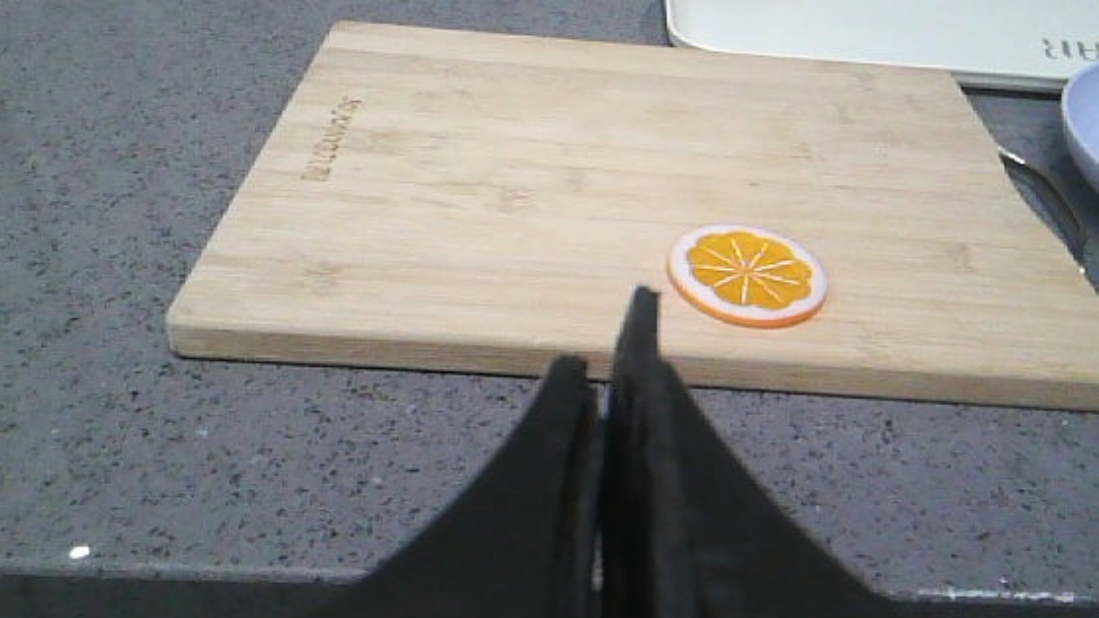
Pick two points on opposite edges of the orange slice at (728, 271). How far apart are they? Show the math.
True size ≈ 5.7 cm
Edges: (670, 257), (825, 295)
Apparent size = √((825 − 670)² + (295 − 257)²) = 160 px
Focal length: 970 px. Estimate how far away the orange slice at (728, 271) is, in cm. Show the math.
Depth = focal length × true size ÷ apparent size = 970 × 5.7 ÷ 160 = 34.6 cm
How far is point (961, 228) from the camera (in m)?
0.399
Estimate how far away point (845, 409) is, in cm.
32.8
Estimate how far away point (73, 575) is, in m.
0.255
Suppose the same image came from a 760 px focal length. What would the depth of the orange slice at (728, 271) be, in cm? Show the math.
Depth = focal length × true size ÷ apparent size = 760 × 5.7 ÷ 160 = 27.1 cm
